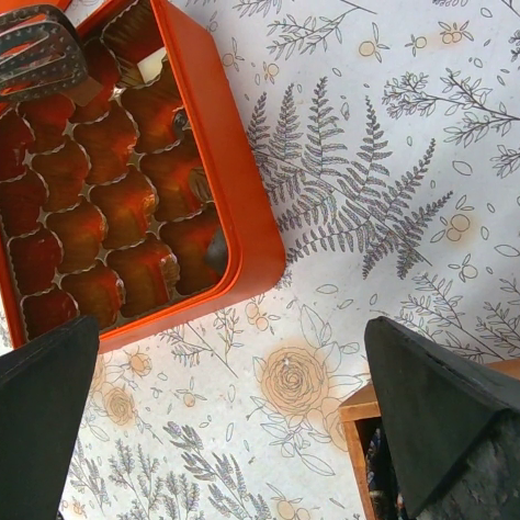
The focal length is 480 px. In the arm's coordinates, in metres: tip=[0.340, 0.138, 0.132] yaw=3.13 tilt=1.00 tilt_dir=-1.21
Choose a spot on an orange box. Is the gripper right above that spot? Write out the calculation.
Orange box: pixel (240, 200)
Where the gripper would land: (351, 307)
Gap right in the picture: about -0.049 m
Gap up in the picture: about 0.058 m
Picture right, in the arm's axes = (cos(yaw), sin(yaw)) = (cos(3.13), sin(3.13)) = (-1.000, 0.012)
Picture up, in the arm's axes = (-sin(yaw), cos(yaw)) = (-0.012, -1.000)
Move = gap right * picture right + gap up * picture up = -0.049 * (-1.000, 0.012) + 0.058 * (-0.012, -1.000) = (0.048, -0.059) m
New position = tip + move = (0.340, 0.138) + (0.048, -0.059) = (0.388, 0.079) m
Length of the move = sqrt(0.048^2 + (-0.059)^2) = 0.076 m
Lined up (within 0.02 m)? 0.076 >= 0.02, so no
